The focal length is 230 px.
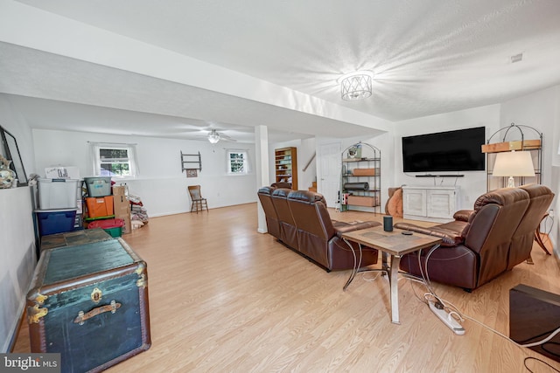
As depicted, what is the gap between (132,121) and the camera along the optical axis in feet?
16.0

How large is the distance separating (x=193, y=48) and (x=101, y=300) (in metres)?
2.24

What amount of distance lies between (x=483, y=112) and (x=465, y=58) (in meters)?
2.74

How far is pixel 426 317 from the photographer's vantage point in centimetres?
187

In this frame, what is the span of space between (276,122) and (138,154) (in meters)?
4.62

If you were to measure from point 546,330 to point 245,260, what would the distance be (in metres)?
2.77

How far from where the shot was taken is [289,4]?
171cm

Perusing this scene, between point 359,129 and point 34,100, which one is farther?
point 359,129

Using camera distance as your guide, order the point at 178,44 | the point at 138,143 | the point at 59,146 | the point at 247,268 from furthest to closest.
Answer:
the point at 138,143 → the point at 59,146 → the point at 247,268 → the point at 178,44

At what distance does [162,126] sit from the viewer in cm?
535

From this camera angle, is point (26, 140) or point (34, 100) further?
point (26, 140)

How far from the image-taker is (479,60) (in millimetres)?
2654

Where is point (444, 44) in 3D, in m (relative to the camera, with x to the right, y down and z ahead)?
(1.60, -1.39, 2.28)

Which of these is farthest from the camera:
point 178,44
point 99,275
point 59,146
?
point 59,146

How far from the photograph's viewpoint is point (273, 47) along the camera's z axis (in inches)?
90.0

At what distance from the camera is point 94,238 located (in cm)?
250

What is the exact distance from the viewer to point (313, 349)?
159 cm

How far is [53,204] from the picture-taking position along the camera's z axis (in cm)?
322

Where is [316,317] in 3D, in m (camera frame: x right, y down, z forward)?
(0.30, 1.08, 1.92)

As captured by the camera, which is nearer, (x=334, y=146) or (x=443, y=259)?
(x=443, y=259)

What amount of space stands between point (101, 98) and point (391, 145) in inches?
229

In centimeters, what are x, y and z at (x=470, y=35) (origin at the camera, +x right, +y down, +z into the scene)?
(175, -140, 215)

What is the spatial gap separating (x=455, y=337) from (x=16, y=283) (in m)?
3.52
